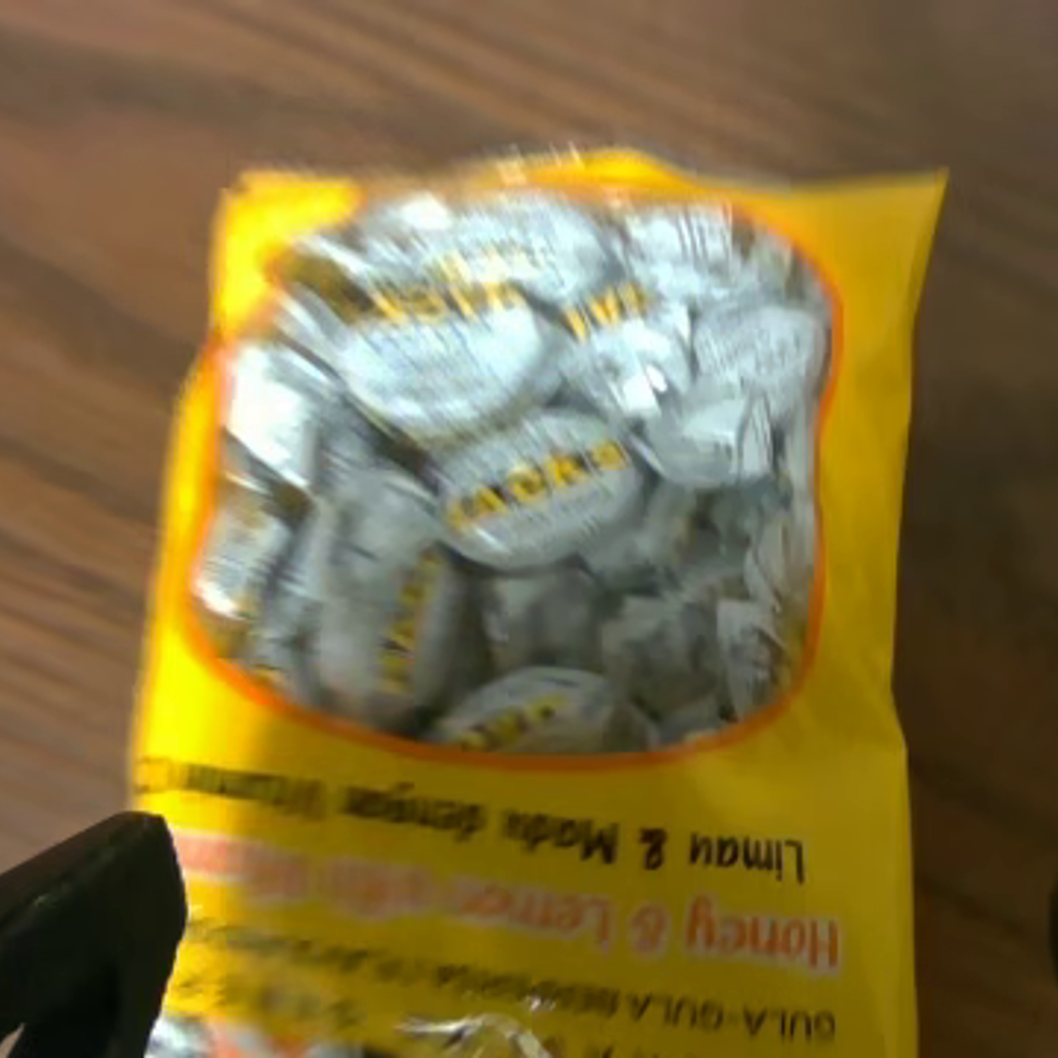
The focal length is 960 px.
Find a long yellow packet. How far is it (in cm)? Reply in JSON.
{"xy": [521, 774], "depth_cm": 10.9}
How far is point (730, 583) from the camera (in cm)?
11.7
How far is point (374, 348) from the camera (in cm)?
12.6
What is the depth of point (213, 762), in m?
0.111
